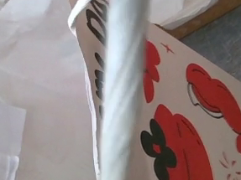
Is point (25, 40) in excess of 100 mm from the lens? Yes
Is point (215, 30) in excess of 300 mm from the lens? Yes
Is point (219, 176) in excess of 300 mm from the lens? No
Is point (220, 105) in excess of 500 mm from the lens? No
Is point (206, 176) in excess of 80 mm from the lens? Yes
